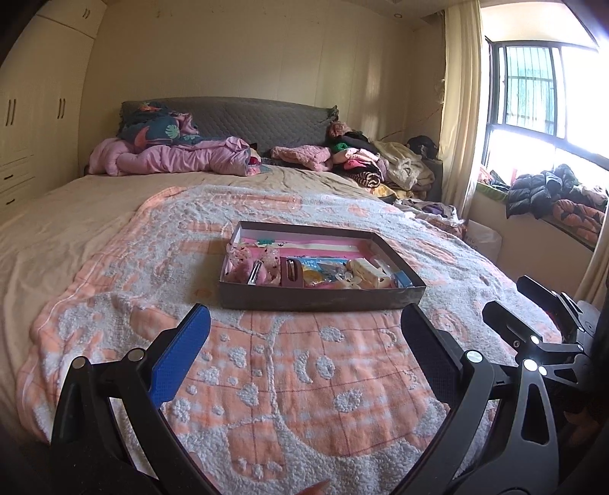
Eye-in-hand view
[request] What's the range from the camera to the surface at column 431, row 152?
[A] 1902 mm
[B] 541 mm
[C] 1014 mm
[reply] A
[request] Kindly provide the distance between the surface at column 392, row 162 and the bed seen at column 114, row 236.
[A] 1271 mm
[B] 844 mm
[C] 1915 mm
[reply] C
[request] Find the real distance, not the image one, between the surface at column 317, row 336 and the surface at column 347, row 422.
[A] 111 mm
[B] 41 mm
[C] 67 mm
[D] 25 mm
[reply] A
